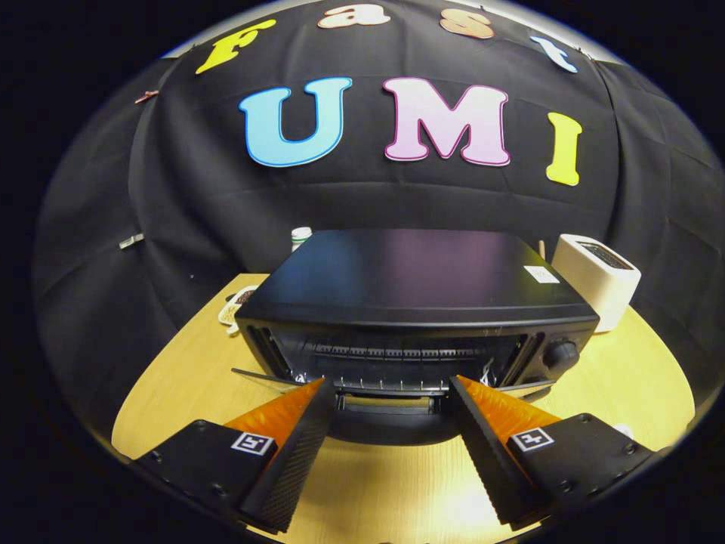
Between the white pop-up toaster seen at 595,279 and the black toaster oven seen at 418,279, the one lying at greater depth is the white pop-up toaster.
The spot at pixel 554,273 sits 21.2 cm from the camera.
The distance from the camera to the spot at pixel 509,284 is 20.2 cm.
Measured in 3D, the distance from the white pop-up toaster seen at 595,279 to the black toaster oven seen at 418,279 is 36.7 cm.
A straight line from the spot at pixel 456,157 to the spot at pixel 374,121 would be 25.0 cm long.
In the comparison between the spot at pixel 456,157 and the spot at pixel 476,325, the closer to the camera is the spot at pixel 476,325.
